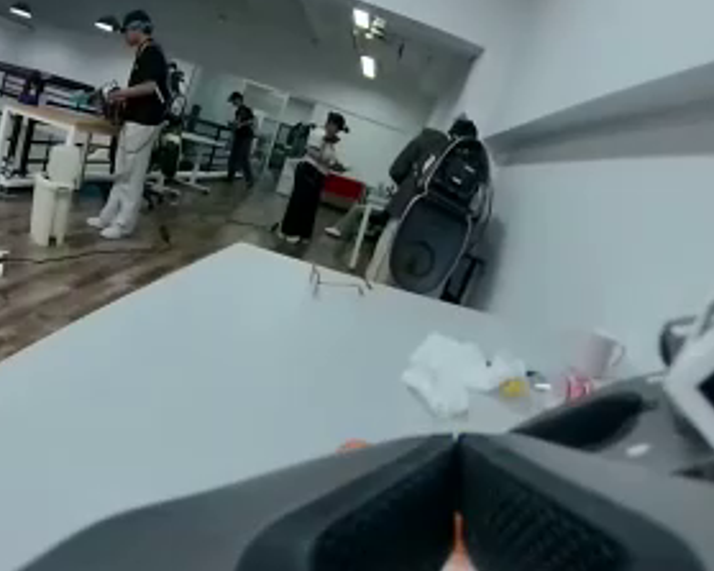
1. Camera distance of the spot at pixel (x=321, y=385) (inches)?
Looks like 17.6 in.
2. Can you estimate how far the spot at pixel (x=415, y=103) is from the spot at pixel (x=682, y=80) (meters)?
The distance is about 3.828 m.
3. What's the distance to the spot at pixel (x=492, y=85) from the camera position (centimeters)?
Depth: 225.0 cm.
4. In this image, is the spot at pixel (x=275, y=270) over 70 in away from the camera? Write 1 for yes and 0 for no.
0
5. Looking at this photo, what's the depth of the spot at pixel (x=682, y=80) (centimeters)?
I'd estimate 65.5 cm.
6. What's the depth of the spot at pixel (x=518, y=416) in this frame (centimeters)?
The camera is 46.4 cm from the spot at pixel (x=518, y=416).
